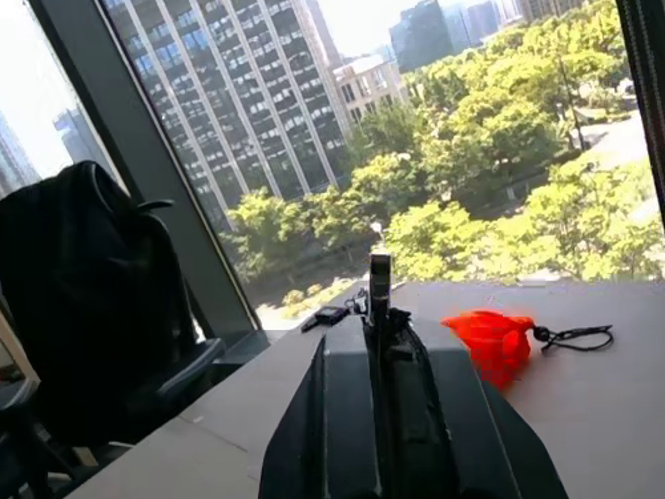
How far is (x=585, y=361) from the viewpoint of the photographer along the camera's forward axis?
0.486 m

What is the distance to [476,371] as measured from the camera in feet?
0.250

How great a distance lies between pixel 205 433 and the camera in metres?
0.665

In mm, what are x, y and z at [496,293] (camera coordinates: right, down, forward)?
(212, 57, 686)

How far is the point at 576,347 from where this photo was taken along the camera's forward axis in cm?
50.4

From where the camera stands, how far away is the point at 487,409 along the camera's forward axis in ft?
0.229

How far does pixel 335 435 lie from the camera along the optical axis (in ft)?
0.212

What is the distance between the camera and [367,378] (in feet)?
0.242

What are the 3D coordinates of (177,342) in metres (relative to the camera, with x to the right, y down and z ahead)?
(-0.318, 0.192, 1.075)

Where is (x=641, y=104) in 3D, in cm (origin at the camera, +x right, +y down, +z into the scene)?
(37.5, -17.6, 65.3)

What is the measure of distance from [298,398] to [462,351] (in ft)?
0.084

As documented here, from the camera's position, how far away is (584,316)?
0.547 meters

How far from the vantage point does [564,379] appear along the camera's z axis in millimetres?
475

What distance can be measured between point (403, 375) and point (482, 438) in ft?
0.049
